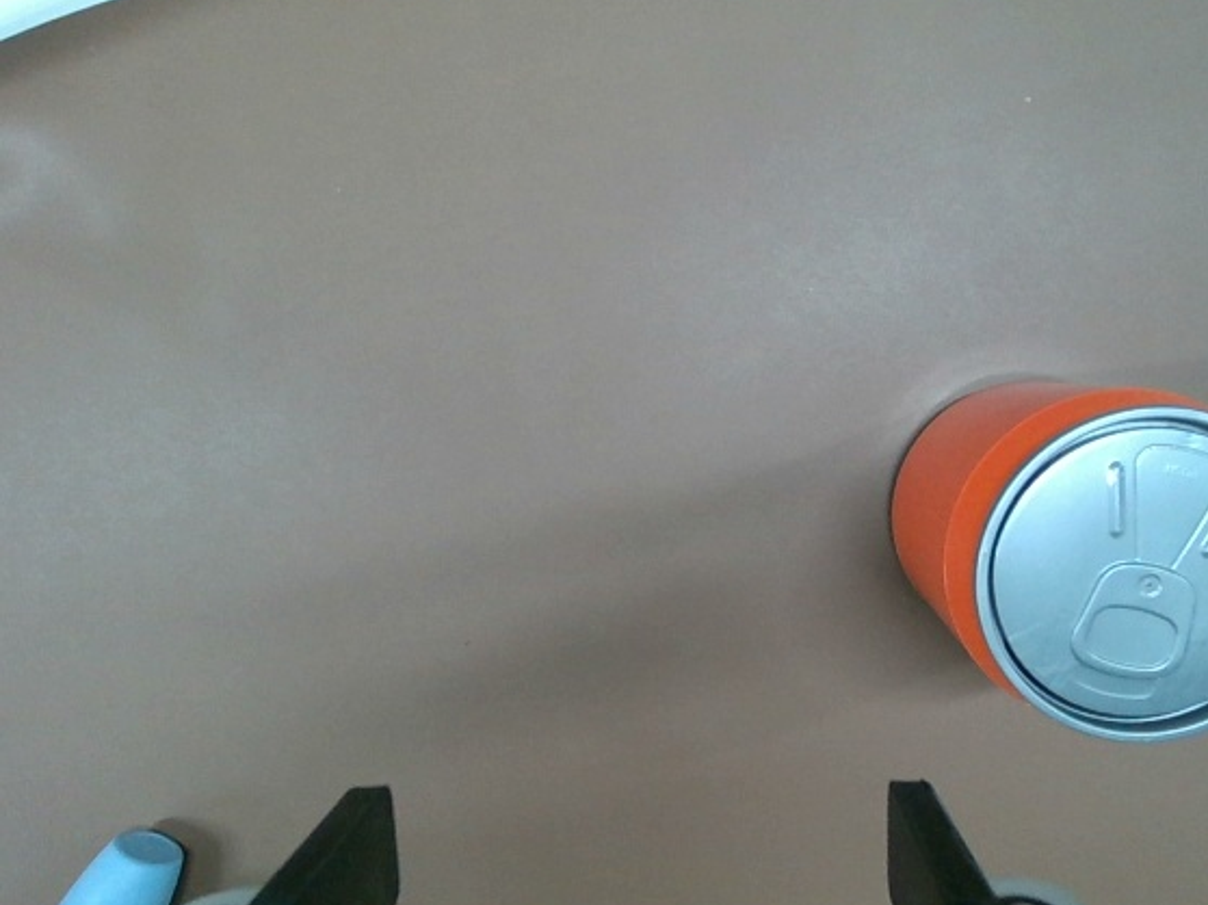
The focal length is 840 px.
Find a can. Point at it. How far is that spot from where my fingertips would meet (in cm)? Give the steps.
Where the fingertips would meet: at (643, 795), depth ≈ 16.4 cm
Can: at (1113, 542), depth ≈ 40.4 cm
Ahead = object depth − fingertip depth = 40.4 − 16.4 = 24.0 cm
Right of the fingertips ≈ 21.2 cm
Down from the fingertips ≈ -3.5 cm
Straight-line distance = √(ahead² + right² + down²) = √(24.0² + 21.2² + (-3.5)²) = 32.2 cm
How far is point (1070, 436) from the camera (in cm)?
39.9
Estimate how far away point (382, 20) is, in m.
0.579
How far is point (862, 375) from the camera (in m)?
0.598
